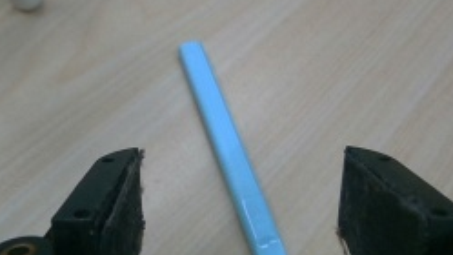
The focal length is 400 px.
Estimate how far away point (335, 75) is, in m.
0.198
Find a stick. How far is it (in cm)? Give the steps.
Pixel: (231, 152)
Edges: (237, 210), (264, 199)
Apparent size = sqrt((264 - 237)**2 + (210 - 199)**2) = 29 px
Physical size ~ 1.2 cm
Distance from the camera = focal length * physical size / apparent size = 400 * 1.2 / 29 = 16.6 cm
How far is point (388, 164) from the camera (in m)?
0.089
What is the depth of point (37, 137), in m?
0.173
